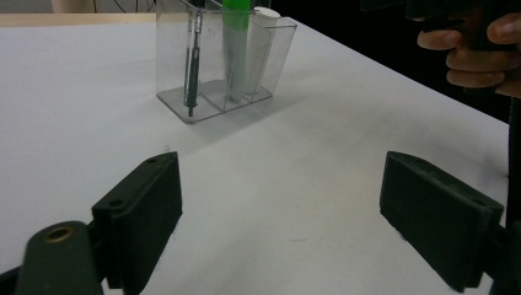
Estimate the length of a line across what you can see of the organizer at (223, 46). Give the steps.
True span ≈ 13.2 cm
Edge pixels: (156, 61), (284, 61)
Span in pixels = 284 - 156 = 128 px
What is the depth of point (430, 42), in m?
0.238
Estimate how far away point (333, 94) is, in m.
0.381
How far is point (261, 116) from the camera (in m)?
0.290
